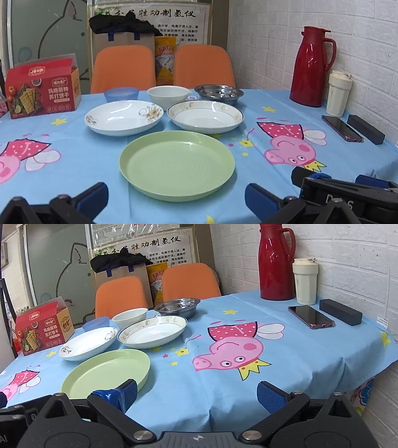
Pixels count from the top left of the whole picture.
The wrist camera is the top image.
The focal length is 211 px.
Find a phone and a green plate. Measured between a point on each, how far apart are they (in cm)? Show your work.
Phone: at (342, 128), depth ≈ 47.3 cm
Green plate: at (176, 164), depth ≈ 34.1 cm
Offset in the image plane ≈ 47.6 cm
Depth offset = 47.3 - 34.1 = 13.2 cm
Straight-line distance = √(offset in the image plane² + depth offset²) = √(47.6² + 13.2²) = 49.4 cm
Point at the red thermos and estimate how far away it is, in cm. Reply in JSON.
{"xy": [312, 67], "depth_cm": 60.9}
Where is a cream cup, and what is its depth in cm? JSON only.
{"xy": [339, 94], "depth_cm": 53.7}
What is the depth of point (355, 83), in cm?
51.1
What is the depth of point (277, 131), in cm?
46.0
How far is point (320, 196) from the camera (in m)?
0.125
